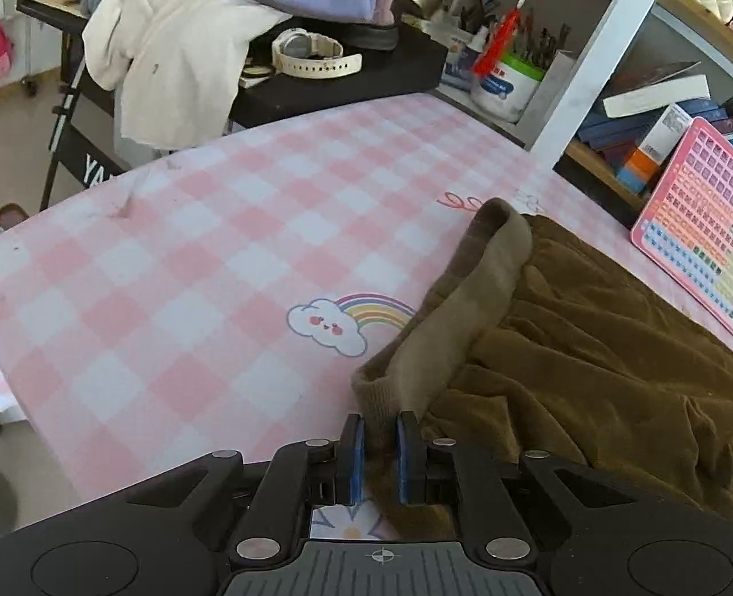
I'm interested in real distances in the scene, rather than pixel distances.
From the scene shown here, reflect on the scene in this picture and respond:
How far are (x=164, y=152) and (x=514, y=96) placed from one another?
482 millimetres

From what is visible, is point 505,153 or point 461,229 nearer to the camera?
point 461,229

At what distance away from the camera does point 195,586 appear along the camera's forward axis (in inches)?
1.85

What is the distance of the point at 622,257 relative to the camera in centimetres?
42.3

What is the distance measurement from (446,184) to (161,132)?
295 mm

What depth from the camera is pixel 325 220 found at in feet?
0.90

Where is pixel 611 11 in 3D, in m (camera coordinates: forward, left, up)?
(0.376, -0.296, 0.363)

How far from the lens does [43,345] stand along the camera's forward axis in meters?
0.15

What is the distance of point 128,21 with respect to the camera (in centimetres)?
38.5

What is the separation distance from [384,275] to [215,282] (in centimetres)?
10.0

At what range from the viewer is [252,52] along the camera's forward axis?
395 mm

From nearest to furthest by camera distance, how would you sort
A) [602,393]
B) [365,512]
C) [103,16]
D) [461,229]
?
[365,512], [602,393], [461,229], [103,16]

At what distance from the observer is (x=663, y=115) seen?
0.42m

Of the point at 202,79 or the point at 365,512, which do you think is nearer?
the point at 365,512

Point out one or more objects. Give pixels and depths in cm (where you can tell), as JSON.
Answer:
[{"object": "watch", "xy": [315, 53]}, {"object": "pink checked table cover", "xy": [201, 247], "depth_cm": 22.2}, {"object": "pink keyboard toy", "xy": [725, 235], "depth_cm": 42.0}]

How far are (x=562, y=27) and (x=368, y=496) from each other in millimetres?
763

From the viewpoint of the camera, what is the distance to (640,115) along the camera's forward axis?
462mm

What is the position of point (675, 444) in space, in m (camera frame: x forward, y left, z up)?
(0.196, -0.186, -0.086)
